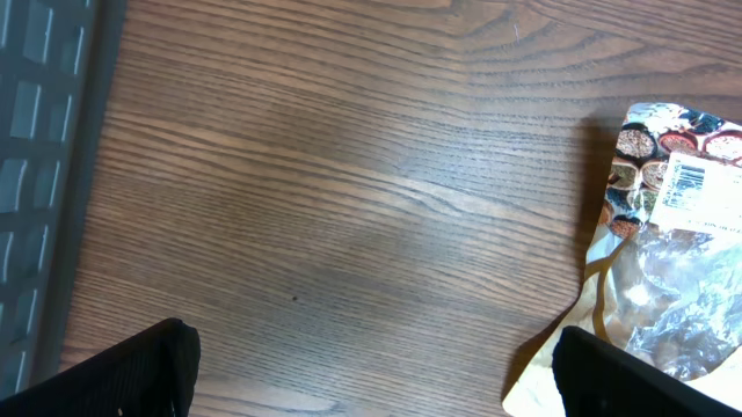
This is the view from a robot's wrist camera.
The left-right offset of the white barcode label @ (699, 198) with respect to the end effector is 7 inches to the right.
